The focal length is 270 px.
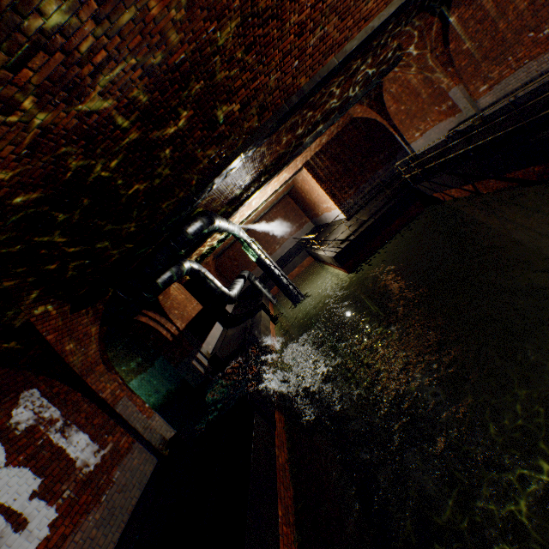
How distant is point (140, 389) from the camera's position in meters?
11.2

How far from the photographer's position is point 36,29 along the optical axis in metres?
1.66

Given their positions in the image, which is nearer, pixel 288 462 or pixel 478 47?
pixel 288 462

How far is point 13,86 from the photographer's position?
1.85 metres

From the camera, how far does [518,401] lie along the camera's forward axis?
7719 mm

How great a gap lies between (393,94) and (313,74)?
10.5 meters

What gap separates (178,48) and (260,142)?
9.71 feet

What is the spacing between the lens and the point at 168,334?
10391 mm

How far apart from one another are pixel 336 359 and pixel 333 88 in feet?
42.2

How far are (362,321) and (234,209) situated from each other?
34.9 feet

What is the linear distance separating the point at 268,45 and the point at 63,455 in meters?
7.39

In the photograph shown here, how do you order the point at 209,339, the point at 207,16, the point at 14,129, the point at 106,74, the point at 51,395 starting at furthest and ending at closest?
1. the point at 209,339
2. the point at 51,395
3. the point at 207,16
4. the point at 106,74
5. the point at 14,129

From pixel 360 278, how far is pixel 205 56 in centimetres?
1185

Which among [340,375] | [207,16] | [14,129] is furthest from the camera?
[340,375]

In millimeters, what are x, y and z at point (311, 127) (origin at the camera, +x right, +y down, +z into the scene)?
(1298, -5117, 9547)

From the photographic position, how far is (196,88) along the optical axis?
3543 mm

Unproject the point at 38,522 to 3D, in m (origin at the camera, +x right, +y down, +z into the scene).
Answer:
(-3.39, 3.56, 3.94)

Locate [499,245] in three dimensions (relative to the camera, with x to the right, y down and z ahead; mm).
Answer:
(9139, -1166, 11141)

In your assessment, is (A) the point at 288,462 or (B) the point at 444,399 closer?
(A) the point at 288,462

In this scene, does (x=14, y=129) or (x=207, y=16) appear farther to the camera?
(x=207, y=16)

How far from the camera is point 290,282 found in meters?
15.6

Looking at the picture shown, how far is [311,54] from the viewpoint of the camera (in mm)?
4711

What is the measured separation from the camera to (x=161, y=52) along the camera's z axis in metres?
2.69
